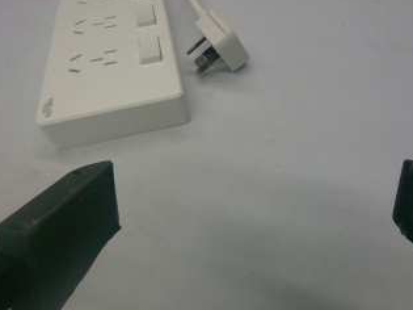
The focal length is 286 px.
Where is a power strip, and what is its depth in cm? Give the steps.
Location: (108, 67)
Edge pixels: (44, 76), (174, 48)
Apparent span = sqrt((174 - 44)^2 + (76 - 48)^2) = 133 px
Physical span: about 8.5 cm
Depth = focal length * physical span / apparent span = 286 * 8.5 / 133 = 18.3 cm
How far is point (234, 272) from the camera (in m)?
0.132
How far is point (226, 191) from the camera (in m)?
0.156
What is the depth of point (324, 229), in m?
0.141
